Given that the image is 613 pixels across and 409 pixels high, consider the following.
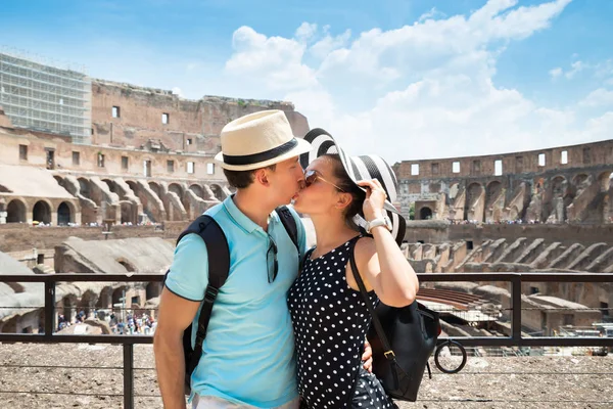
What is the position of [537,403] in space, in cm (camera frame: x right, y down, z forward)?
(186, 159, 354)

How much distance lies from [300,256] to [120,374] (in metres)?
3.02

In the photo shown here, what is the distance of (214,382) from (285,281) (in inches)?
19.5

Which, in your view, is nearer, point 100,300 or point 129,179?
point 100,300

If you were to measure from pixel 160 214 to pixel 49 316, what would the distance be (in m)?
33.8

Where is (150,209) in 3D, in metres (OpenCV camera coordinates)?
(-12.76, 0.38, 36.19)

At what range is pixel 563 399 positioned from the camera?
3.62 meters

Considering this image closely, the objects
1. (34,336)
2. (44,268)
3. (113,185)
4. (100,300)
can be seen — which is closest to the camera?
(34,336)

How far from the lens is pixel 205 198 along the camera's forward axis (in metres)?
40.4

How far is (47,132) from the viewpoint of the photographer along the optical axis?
37.7 metres

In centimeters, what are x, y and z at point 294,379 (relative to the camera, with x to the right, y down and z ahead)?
(-5, 77, 195)

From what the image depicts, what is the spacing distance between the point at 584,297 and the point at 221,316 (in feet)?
68.0

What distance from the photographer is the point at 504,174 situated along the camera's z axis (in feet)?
121

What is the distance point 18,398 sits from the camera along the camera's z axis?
3.72m

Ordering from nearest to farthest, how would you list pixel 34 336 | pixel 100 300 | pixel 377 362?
pixel 377 362, pixel 34 336, pixel 100 300

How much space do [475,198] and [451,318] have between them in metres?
38.1

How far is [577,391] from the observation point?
12.3 ft

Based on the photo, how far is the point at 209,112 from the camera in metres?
51.2

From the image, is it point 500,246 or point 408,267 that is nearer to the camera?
point 408,267

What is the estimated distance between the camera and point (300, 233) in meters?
2.23

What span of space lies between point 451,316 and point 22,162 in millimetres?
35295

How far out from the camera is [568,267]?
21.7m
